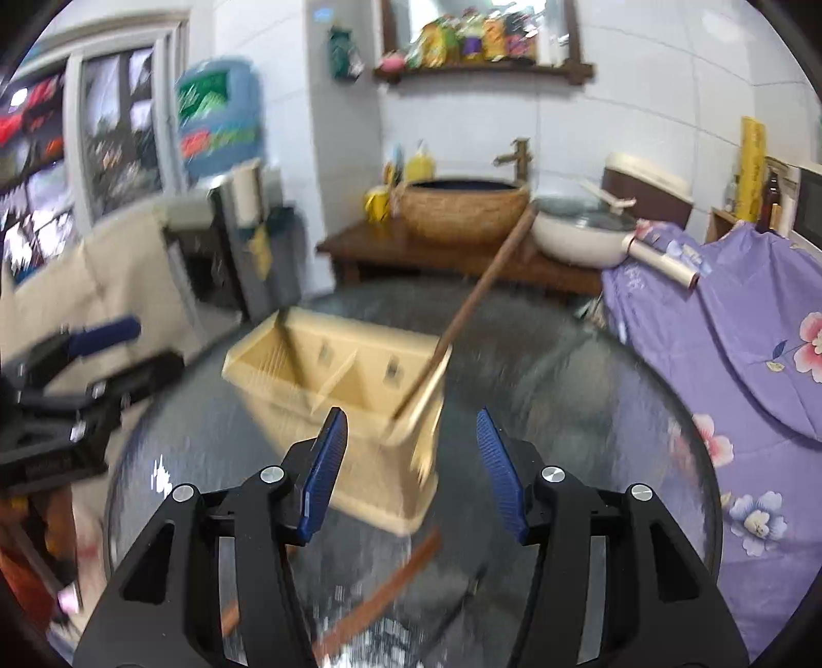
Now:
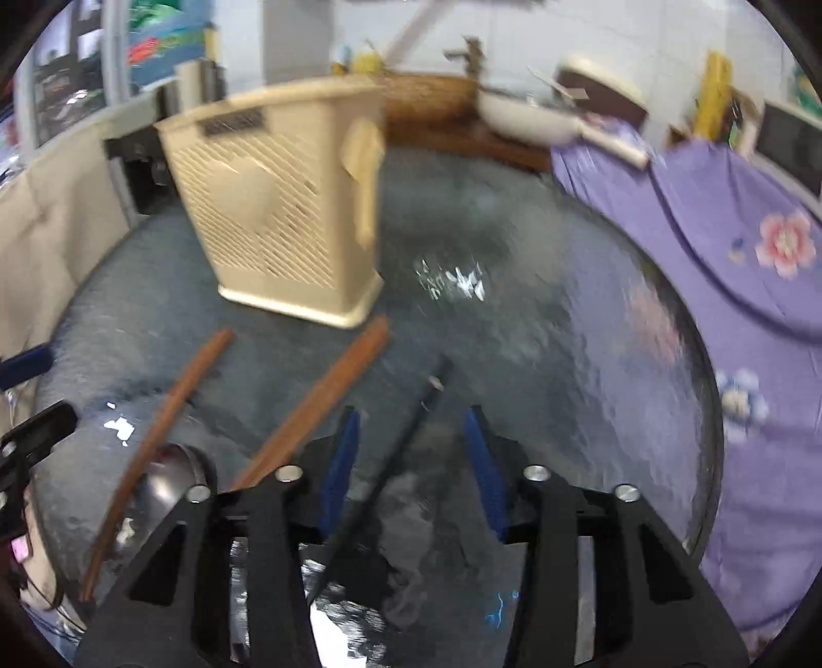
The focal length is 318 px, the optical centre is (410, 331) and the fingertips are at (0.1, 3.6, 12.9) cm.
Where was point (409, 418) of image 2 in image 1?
[450, 610]
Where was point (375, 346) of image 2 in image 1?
[427, 553]
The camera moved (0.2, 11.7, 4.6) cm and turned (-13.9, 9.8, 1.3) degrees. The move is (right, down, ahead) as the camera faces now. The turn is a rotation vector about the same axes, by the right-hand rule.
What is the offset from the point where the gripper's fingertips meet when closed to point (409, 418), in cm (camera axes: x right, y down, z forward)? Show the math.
Same point in image 1: (450, 610)
Lens distortion: too large to triangulate
Depth ≈ 17.9 cm
Right of the camera = (x - centre x) · depth / focal length = (409 - 410) · 17.9 / 318 = -0.1 cm
Down from the camera = (y - centre y) · depth / focal length = (418 - 331) · 17.9 / 318 = 4.9 cm
Offset = (right, down, depth) - fingertips = (-0.1, 4.9, 17.9) - (0.1, 3.6, 12.9) = (-0.2, 1.3, 5.0) cm
If I closed now, would that point be between the fingertips? no
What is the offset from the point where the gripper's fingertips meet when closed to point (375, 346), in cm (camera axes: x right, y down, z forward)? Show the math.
Same point in image 1: (427, 553)
Lens distortion: too large to triangulate
Depth ≈ 20.5 cm
Right of the camera = (x - centre x) · depth / focal length = (375 - 410) · 20.5 / 318 = -2.3 cm
Down from the camera = (y - centre y) · depth / focal length = (346 - 331) · 20.5 / 318 = 1.0 cm
Offset = (right, down, depth) - fingertips = (-2.3, 1.0, 20.5) - (0.1, 3.6, 12.9) = (-2.4, -2.6, 7.6) cm
If I closed now, would that point be between the fingertips? no
